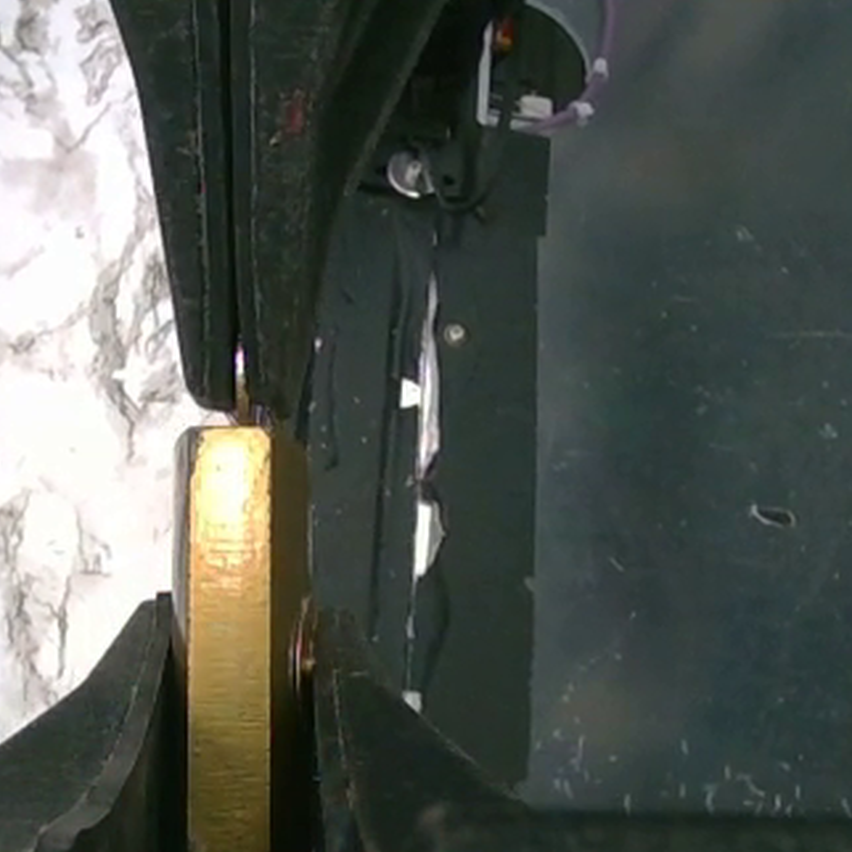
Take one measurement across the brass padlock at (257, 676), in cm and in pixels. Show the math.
Physical size: about 1.4 cm
Opposite edges: (178, 677), (303, 676)
Apparent size = sqrt((303 - 178)^2 + (677 - 676)^2) = 125 px
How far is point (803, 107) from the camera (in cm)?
64.5
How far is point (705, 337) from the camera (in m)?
0.587
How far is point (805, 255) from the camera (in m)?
0.613
